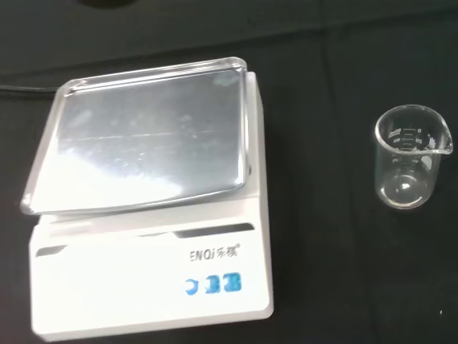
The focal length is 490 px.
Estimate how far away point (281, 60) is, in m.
0.57
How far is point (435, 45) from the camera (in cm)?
54.7
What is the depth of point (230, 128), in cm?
41.5
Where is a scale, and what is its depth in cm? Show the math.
Location: (146, 189)
Endpoints: (23, 209), (266, 188)
Apparent size = √((266 − 23)² + (209 − 188)²) = 244 px
Physical size ≈ 19.3 cm
Depth = focal length × physical size / apparent size = 490 × 19.3 / 244 = 38.8 cm
